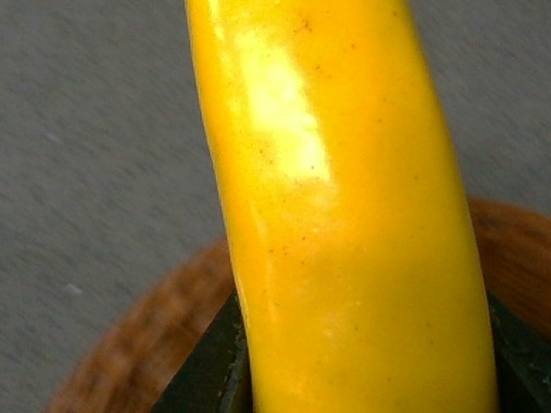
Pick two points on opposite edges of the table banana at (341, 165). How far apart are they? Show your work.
True size ≈ 3.3 cm
Endpoints: (217, 184), (452, 149)
Size in pixels = √((452 - 217)² + (184 - 149)²) = 238 px
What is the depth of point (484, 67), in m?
0.336
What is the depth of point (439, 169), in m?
0.075
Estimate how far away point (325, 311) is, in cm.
7.0
